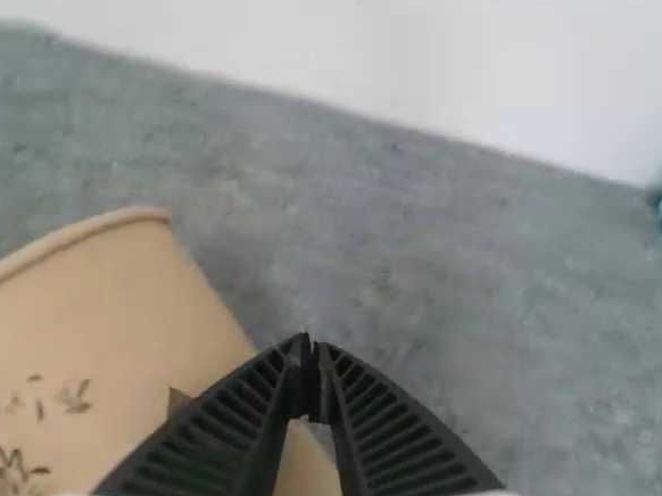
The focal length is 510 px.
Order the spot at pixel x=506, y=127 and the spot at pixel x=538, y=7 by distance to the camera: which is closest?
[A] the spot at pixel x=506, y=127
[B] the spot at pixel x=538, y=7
B
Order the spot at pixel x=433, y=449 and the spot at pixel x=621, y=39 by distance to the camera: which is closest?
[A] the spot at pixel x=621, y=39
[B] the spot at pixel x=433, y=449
B
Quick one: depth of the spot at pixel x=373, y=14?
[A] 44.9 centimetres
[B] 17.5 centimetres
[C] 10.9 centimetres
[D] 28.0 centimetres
D
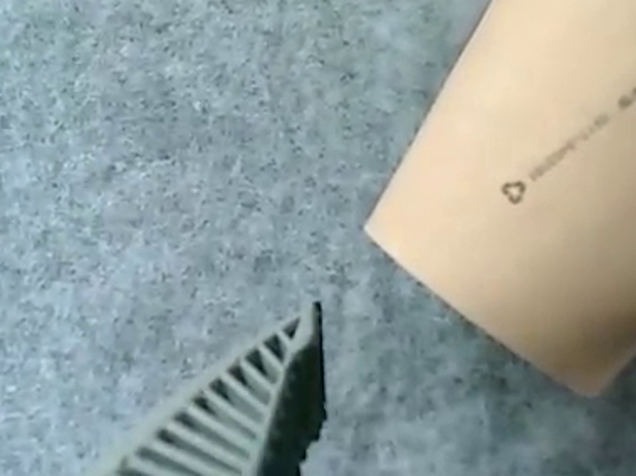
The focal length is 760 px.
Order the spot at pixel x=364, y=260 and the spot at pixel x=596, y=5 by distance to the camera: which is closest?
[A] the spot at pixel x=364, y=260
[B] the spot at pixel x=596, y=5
B
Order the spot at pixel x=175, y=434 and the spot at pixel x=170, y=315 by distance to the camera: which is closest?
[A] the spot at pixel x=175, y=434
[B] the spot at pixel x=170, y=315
A
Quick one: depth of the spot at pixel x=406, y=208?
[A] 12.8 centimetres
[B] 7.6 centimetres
A
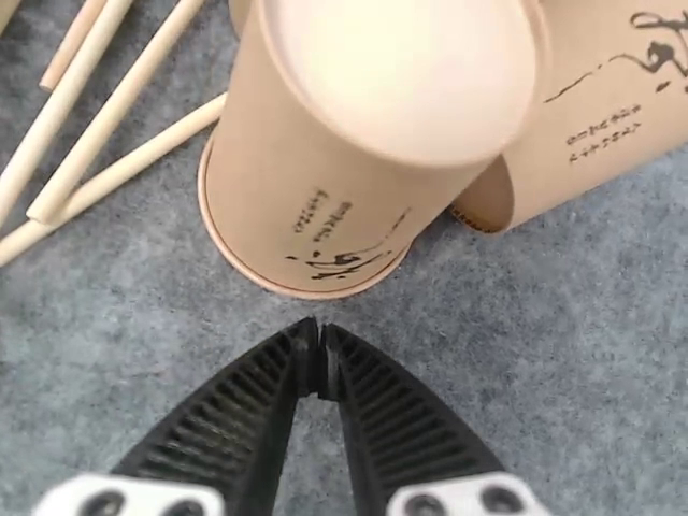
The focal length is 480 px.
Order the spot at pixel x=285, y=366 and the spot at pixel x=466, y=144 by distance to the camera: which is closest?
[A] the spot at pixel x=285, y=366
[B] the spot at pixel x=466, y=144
B
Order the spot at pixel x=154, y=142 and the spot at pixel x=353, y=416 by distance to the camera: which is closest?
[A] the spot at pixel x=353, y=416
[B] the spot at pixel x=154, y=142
A
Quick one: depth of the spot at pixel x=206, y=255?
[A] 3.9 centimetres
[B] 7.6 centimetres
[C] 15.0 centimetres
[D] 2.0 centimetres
C
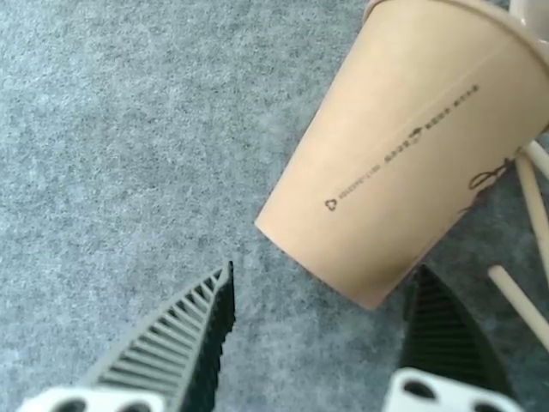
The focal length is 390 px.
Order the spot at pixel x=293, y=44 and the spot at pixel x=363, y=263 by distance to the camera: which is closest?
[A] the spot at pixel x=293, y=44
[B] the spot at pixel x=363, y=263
B
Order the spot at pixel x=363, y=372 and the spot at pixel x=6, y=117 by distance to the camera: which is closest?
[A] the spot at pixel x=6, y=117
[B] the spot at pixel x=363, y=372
B
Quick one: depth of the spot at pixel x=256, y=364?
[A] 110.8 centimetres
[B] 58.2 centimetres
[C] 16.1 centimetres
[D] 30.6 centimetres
C
